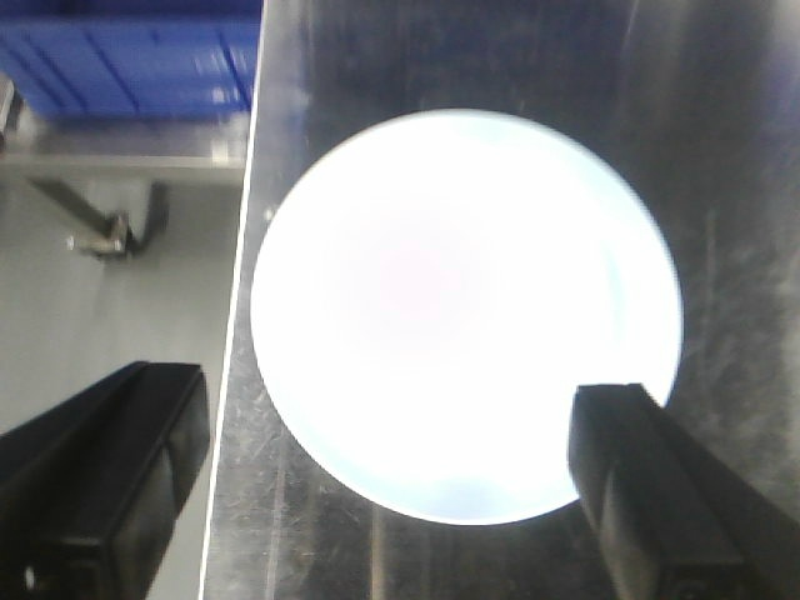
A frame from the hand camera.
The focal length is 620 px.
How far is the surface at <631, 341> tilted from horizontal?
40 degrees
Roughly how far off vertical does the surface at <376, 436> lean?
70 degrees
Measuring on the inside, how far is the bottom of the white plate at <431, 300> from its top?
0.8 inches
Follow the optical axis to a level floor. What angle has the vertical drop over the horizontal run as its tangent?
74 degrees
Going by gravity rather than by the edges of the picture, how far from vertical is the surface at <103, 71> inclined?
3 degrees
